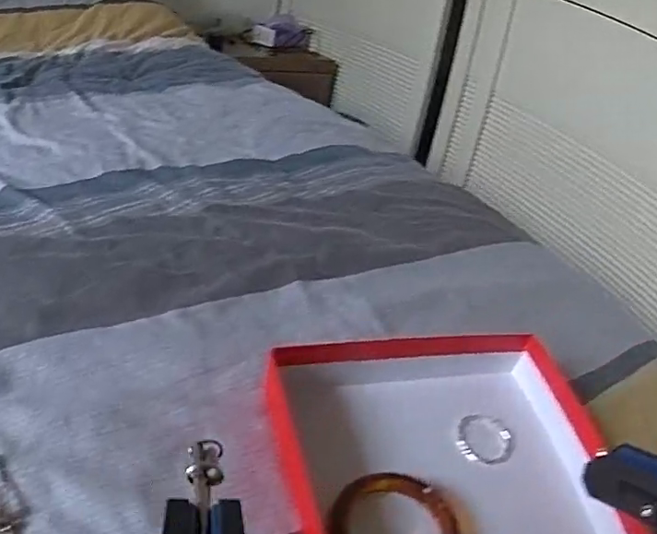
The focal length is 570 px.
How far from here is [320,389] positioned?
357 millimetres

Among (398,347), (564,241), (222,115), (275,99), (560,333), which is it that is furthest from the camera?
(564,241)

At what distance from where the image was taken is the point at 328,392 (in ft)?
1.18

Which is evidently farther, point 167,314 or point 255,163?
point 255,163

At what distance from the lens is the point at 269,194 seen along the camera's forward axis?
0.60 meters

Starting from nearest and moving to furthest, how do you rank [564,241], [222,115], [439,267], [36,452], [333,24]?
1. [36,452]
2. [439,267]
3. [222,115]
4. [564,241]
5. [333,24]

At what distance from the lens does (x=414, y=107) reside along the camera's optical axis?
5.314 feet

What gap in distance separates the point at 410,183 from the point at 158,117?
36.4 centimetres

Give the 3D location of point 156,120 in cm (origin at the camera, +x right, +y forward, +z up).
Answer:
(-23.5, 76.4, 21.5)

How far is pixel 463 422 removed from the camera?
36.6 centimetres

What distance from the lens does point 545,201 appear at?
1336mm

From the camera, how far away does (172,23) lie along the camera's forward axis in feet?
4.34

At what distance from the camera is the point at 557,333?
49.8cm

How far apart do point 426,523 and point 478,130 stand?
4.353 feet

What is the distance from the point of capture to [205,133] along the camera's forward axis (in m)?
0.74

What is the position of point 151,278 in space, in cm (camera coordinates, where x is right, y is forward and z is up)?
(-13.5, 42.1, -0.8)

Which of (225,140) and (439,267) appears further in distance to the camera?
(225,140)

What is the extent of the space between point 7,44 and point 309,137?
79.0cm

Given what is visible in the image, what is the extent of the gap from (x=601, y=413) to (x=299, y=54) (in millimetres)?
1649

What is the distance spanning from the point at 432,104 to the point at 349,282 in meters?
1.24

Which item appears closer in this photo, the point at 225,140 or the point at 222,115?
the point at 225,140

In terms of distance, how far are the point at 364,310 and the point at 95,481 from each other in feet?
0.81

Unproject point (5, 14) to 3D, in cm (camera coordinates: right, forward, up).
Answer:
(-72.4, 111.5, 65.3)
